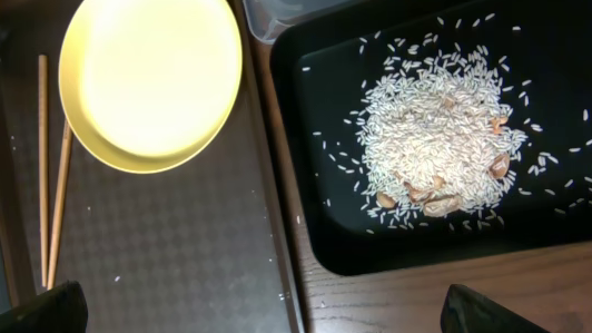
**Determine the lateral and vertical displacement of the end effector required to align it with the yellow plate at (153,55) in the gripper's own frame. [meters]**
left: 0.101 m, up: 0.041 m

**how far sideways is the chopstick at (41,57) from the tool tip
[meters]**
left: 0.227 m

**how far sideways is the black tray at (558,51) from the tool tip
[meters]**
right: 0.207 m

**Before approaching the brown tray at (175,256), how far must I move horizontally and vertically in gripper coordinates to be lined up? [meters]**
left: 0.080 m, down: 0.132 m

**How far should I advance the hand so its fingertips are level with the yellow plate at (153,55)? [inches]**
~11.1 in

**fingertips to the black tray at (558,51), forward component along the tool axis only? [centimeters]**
~19.4 cm

